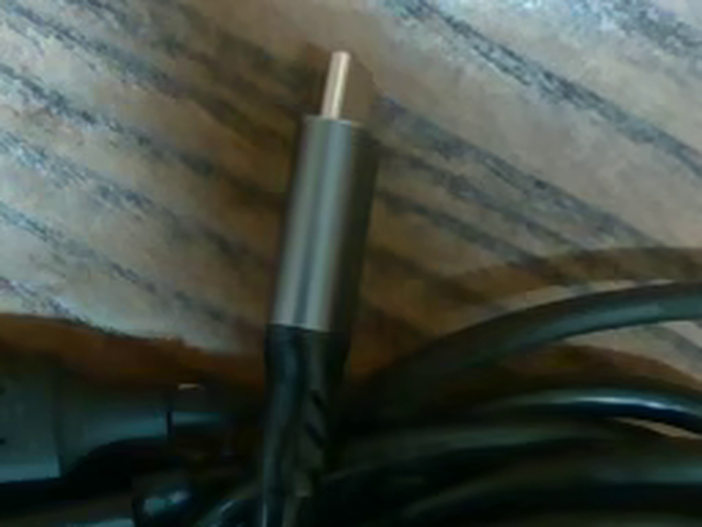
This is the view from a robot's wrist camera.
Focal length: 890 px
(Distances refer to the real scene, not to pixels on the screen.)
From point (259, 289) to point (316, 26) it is 3.0 centimeters.
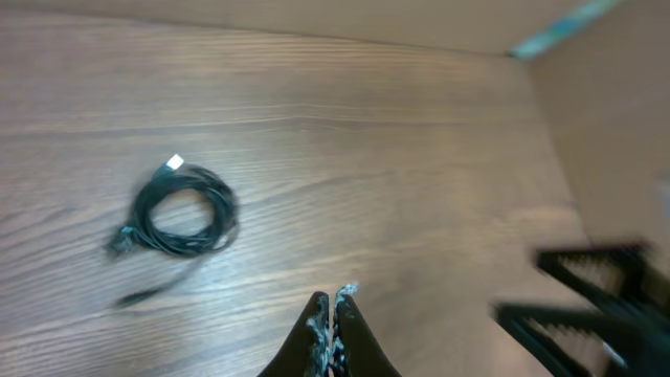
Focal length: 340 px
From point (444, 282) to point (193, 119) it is 46.9 centimeters.
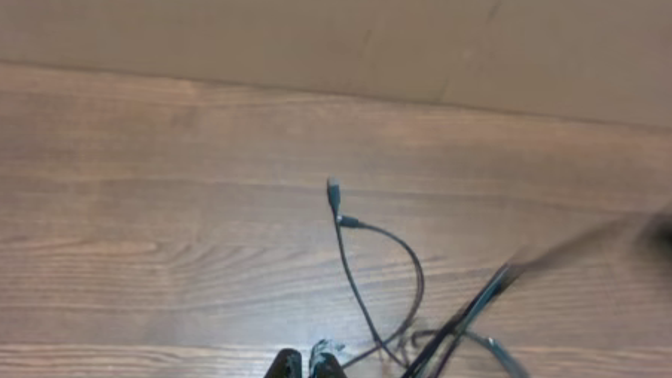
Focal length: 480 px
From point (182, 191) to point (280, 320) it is 20.9 centimeters.
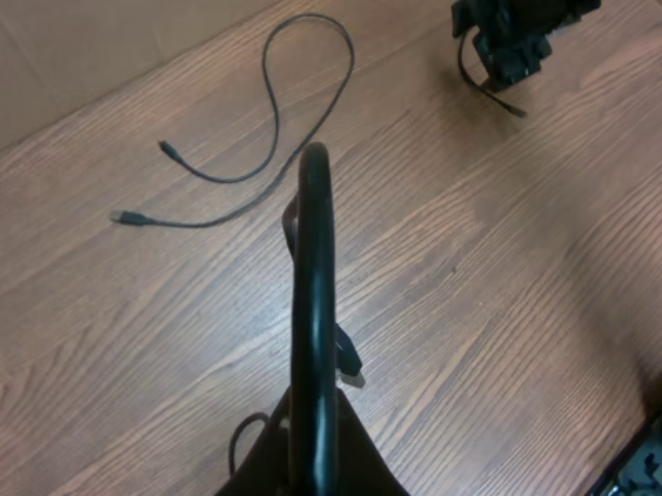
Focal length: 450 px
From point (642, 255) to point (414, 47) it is 43.2 centimeters.
